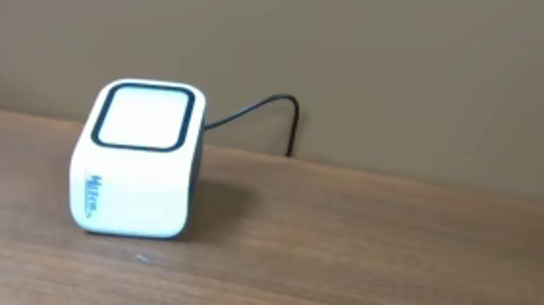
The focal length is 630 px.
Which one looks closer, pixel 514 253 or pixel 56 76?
pixel 514 253

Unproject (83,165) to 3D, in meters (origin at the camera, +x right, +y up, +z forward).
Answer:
(-0.138, -0.010, 0.472)

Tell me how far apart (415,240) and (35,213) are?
0.308m

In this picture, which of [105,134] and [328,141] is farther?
[328,141]

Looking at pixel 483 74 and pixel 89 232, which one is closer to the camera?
pixel 89 232

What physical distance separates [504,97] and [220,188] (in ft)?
0.899

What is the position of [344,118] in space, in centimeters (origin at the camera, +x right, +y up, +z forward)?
(7.2, 3.3, 61.7)

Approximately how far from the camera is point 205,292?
0.424 metres

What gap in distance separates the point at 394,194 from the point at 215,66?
0.709ft

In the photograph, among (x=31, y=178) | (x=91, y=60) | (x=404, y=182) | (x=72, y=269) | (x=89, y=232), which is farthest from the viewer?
(x=91, y=60)

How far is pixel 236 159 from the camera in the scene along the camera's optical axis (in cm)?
63.2

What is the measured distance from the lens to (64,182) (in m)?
0.559

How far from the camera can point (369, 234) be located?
20.09 inches

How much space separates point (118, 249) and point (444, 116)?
12.68 inches

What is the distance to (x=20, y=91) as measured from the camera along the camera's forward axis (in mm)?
698

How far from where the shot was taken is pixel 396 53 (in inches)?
22.84

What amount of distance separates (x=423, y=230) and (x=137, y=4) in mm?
348

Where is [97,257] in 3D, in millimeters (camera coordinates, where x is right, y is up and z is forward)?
(-125, -76, 456)

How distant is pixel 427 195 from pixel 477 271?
0.406 ft

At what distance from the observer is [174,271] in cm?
44.6

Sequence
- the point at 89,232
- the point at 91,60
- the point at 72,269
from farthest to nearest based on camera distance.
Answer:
the point at 91,60 > the point at 89,232 > the point at 72,269

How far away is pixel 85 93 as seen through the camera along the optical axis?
67.9 centimetres

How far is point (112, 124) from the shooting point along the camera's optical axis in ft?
1.642
